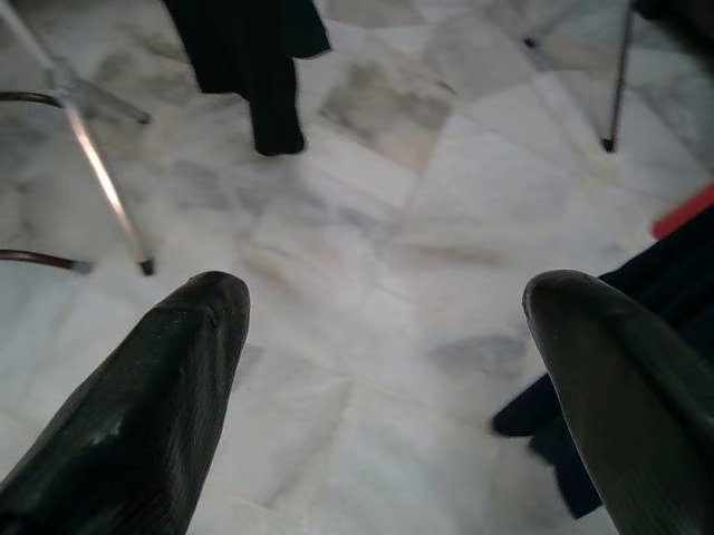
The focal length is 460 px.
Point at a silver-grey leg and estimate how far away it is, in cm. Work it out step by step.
Position in the image: (132, 233)
Opposite edges: (68, 99), (151, 273)
Apparent size = √((151 - 68)² + (273 - 99)²) = 193 px
Actual size ≈ 34.3 cm
Distance = focal length × actual size / apparent size = 460 × 34.3 / 193 = 81.8 cm
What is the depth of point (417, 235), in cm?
96.6
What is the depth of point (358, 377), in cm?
84.1
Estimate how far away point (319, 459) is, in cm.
77.9
